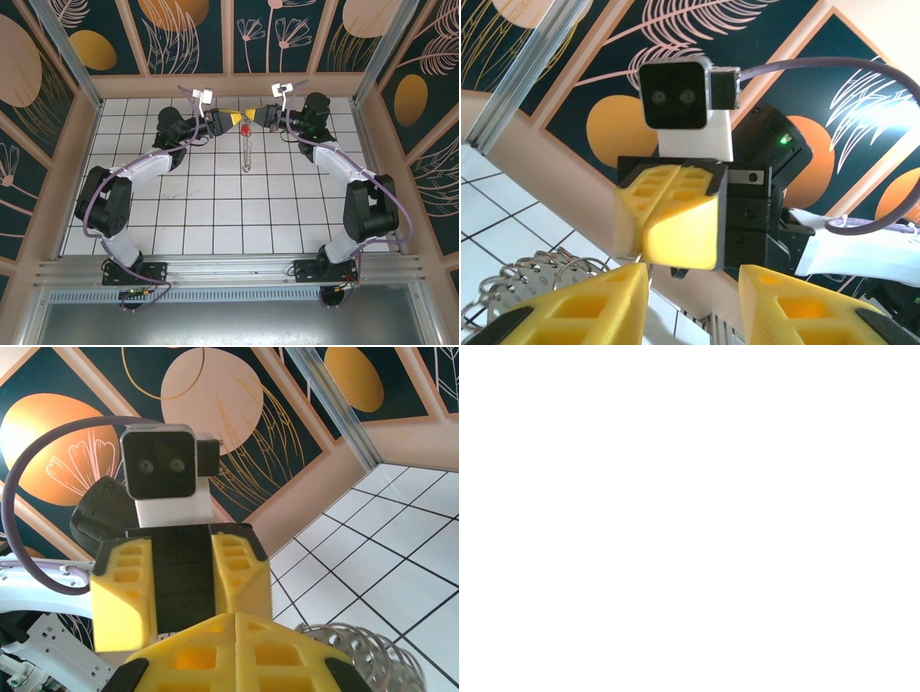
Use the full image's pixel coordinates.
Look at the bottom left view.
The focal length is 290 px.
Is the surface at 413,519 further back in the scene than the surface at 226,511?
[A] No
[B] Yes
A
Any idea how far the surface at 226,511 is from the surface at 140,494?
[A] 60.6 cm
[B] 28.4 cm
A
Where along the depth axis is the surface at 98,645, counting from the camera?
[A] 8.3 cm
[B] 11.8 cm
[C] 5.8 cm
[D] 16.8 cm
B
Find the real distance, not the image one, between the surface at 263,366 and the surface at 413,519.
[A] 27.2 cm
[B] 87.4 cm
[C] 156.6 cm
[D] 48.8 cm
D
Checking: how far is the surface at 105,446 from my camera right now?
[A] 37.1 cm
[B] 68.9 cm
B
